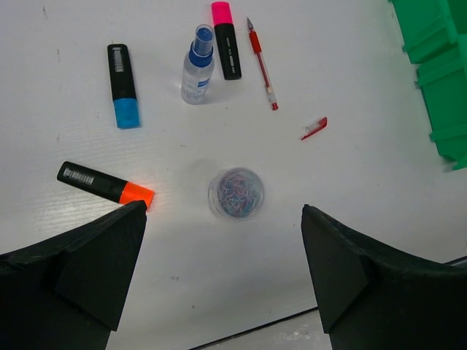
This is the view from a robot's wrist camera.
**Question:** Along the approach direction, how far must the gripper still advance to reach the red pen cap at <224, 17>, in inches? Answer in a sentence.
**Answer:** Along the gripper's pointing direction, the red pen cap at <224, 17> lies ahead of the fingertips by 12.7 in.

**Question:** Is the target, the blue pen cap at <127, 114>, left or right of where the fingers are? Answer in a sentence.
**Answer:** The blue pen cap at <127, 114> is positioned to the gripper's left.

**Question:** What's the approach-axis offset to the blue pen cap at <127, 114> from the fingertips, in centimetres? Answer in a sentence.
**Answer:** Along the tool axis, the blue pen cap at <127, 114> sits beyond the tool tip by 18.6 cm.

